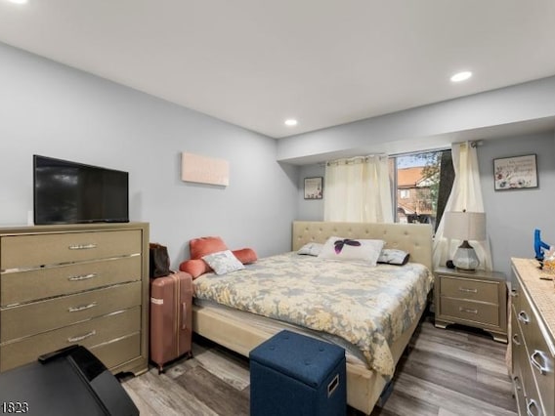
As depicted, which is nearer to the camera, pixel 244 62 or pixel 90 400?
pixel 90 400

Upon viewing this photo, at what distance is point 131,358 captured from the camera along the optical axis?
214 cm

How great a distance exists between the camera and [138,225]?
2.21m

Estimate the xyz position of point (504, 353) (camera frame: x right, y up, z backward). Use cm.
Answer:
(209, -133, -235)

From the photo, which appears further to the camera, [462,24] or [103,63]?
[103,63]

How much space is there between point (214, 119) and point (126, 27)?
1618 mm

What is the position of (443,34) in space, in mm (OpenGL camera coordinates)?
(1109, 1158, -1725)

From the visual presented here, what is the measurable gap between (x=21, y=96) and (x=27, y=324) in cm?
162

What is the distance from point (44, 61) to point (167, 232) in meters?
1.72

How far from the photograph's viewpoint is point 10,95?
1996mm

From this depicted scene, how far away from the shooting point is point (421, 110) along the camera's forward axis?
9.41ft

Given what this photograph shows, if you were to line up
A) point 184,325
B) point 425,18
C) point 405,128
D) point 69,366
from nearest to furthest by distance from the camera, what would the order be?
point 69,366
point 425,18
point 184,325
point 405,128

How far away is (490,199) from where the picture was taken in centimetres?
299

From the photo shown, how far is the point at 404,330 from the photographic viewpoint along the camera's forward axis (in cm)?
200

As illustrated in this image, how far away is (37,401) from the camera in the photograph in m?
0.89

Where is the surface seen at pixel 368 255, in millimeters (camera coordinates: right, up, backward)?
(1113, -575, -3168)

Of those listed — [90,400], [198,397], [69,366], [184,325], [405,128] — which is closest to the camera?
[90,400]

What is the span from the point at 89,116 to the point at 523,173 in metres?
4.35

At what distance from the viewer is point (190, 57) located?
208cm

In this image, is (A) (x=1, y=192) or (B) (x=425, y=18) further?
(A) (x=1, y=192)

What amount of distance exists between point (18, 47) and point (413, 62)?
2.97 m

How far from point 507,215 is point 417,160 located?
1.23m

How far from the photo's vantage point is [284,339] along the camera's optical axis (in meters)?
1.65
